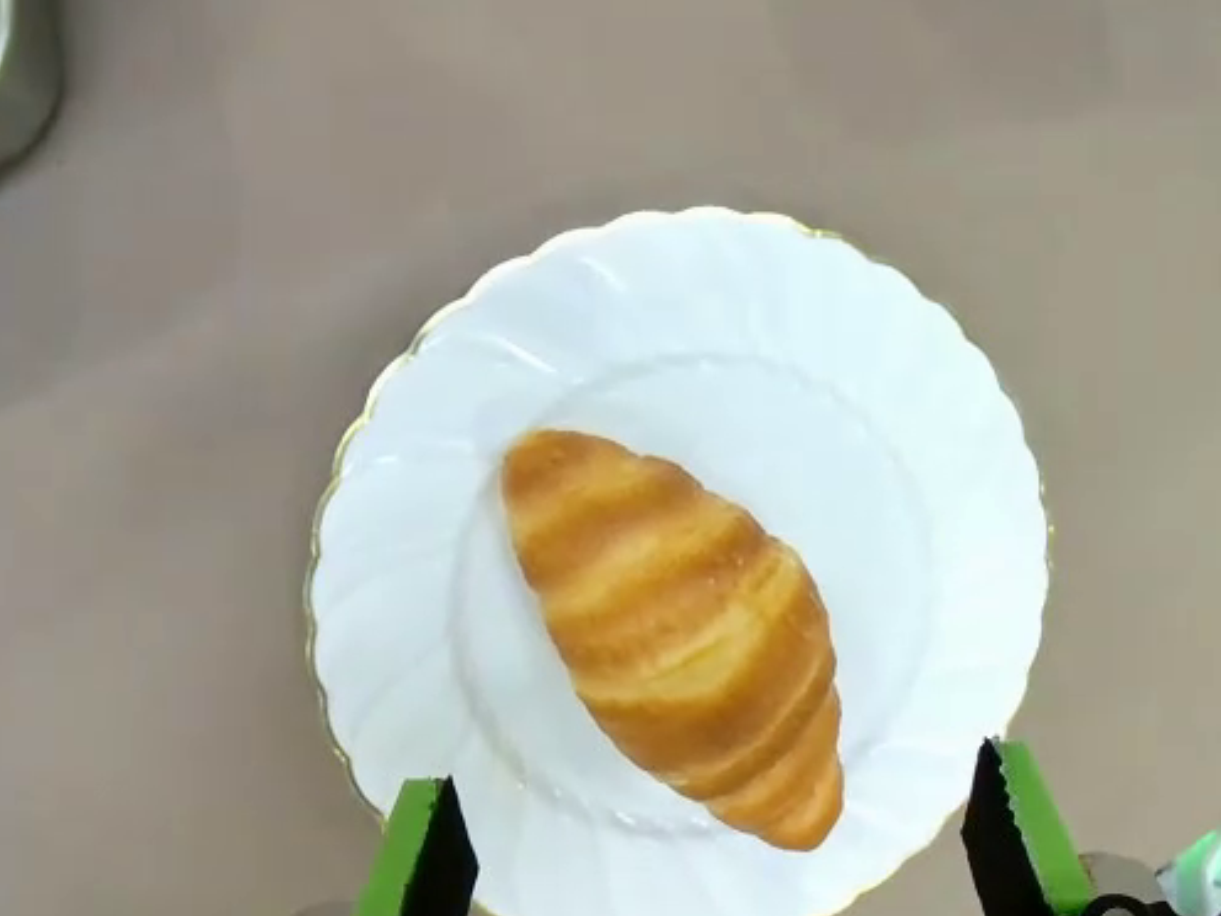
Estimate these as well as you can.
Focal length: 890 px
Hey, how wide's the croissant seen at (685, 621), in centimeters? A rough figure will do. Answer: Looks like 7 cm.
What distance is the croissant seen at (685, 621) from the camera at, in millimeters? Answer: 218 mm from the camera.
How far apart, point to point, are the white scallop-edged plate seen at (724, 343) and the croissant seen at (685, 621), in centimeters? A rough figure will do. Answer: About 8 cm apart.
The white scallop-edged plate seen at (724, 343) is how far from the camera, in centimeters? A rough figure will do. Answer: The camera is 24 cm from the white scallop-edged plate seen at (724, 343).
